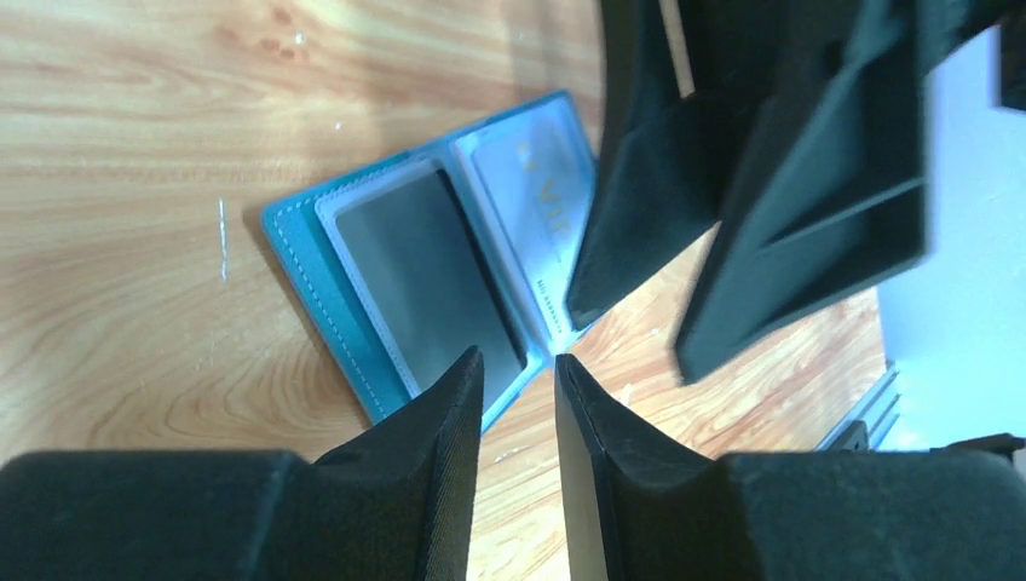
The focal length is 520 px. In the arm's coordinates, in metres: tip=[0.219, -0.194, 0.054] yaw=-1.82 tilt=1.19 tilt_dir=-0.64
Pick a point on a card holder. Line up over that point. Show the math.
Card holder: pixel (425, 247)
Going straight down, the gripper lands at: (421, 362)
Gap right in the image: about -0.009 m
Gap up in the image: about 0.039 m
Image right, in the arm's axes = (cos(yaw), sin(yaw)) = (cos(-1.82), sin(-1.82)) = (-0.247, -0.969)
Image up, in the arm's axes = (-sin(yaw), cos(yaw)) = (0.969, -0.247)
Move = gap right * image right + gap up * image up = -0.009 * (-0.247, -0.969) + 0.039 * (0.969, -0.247) = (0.040, -0.001) m
Goal = tip + move = (0.219, -0.194) + (0.040, -0.001) = (0.259, -0.195) m
Distance to move = sqrt(0.040^2 + (-0.001)^2) = 0.040 m
Lined up before the move (within 0.02 m)? 0.040 >= 0.02, so no
